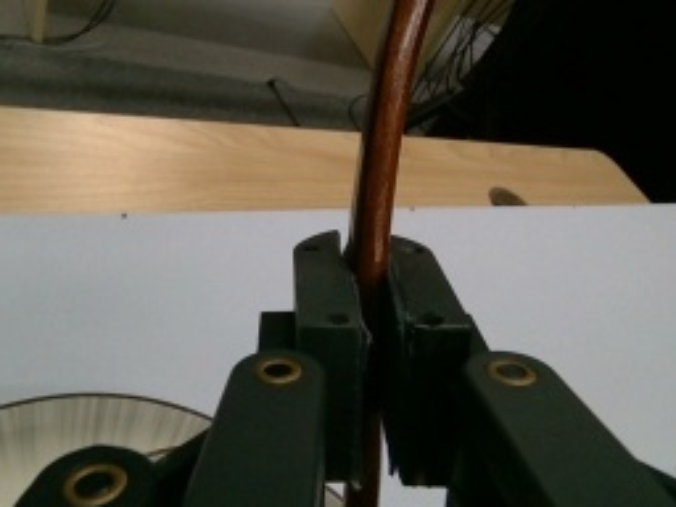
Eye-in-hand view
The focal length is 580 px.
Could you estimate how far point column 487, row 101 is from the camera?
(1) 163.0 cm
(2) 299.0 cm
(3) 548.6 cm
1
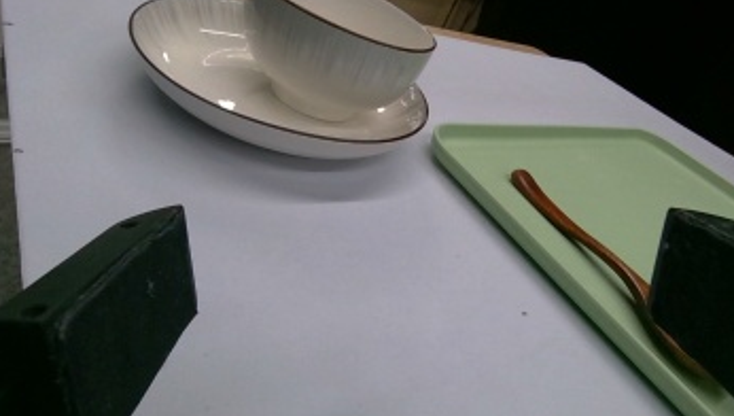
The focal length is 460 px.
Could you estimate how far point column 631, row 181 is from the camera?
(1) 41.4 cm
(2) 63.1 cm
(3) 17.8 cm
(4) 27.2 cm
1
